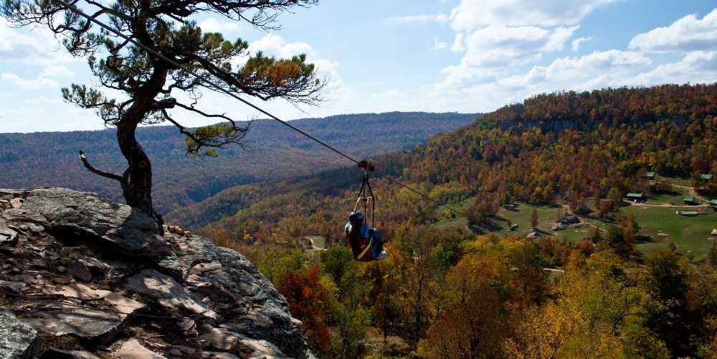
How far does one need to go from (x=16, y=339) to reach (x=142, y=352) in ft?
6.31

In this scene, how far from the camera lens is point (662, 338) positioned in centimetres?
3612

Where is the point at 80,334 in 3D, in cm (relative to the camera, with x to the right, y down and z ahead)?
(-393, 220, 580)

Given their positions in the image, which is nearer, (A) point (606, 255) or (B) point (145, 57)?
(B) point (145, 57)

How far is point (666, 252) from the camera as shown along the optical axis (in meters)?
42.1

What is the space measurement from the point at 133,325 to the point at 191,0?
325 inches

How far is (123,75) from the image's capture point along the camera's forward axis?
35.4 feet

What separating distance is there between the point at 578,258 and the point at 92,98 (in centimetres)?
6668

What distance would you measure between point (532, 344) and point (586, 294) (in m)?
10.5

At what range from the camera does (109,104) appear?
11250mm

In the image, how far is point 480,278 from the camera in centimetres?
3020

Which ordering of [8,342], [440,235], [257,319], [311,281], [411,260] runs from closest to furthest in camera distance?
[8,342]
[257,319]
[311,281]
[411,260]
[440,235]

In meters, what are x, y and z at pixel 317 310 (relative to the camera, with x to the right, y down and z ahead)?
(-2.83, 8.98, 28.17)

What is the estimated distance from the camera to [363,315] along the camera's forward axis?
31.6 meters

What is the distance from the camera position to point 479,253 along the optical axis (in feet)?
169

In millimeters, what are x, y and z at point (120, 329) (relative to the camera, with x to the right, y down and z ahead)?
(-3779, 2381, 6504)

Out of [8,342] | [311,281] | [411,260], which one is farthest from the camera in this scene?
[411,260]

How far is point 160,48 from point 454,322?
70.6ft

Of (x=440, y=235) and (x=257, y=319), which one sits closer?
(x=257, y=319)

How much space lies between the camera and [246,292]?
10664mm

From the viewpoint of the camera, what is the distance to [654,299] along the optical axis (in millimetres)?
36688

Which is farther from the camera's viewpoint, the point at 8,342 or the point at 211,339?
the point at 211,339

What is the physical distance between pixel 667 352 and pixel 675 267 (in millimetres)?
15002
